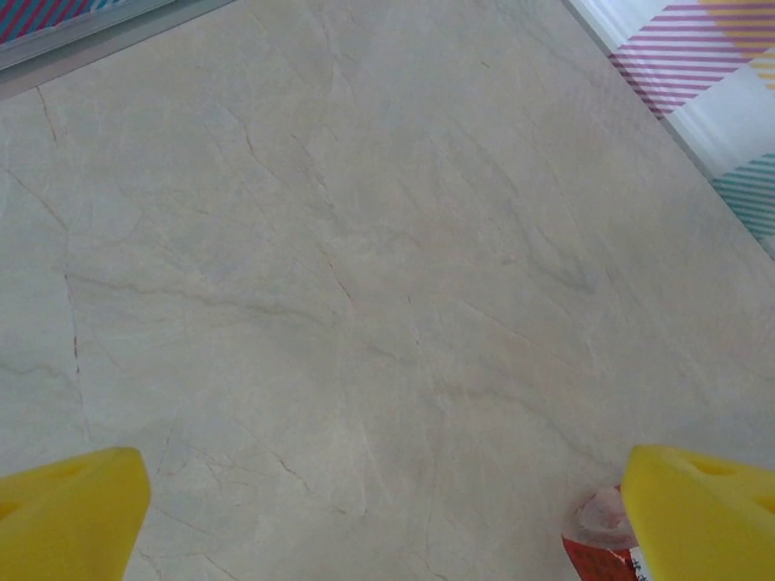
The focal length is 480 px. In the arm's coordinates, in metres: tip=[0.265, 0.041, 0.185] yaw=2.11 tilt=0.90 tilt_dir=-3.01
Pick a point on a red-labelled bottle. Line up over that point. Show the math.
Red-labelled bottle: at (600, 539)
Spot straight below the gripper: (233, 467)
Offset right in the picture ~ 0.201 m
Offset up in the picture ~ -0.042 m
Picture right, in the arm's axes = (cos(yaw), sin(yaw)) = (cos(2.11), sin(2.11)) = (-0.513, 0.858)
Picture up, in the arm's axes = (-sin(yaw), cos(yaw)) = (-0.858, -0.513)
Move = offset right * picture right + offset up * picture up = 0.201 * (-0.513, 0.858) + (-0.042) * (-0.858, -0.513) = (-0.067, 0.194) m
Target = tip + move = (0.265, 0.041) + (-0.067, 0.194) = (0.198, 0.235) m
Length of the move = sqrt((-0.067)**2 + 0.194**2) = 0.205 m
Already lined up (within 0.02 m)? 0.205 >= 0.02, so no
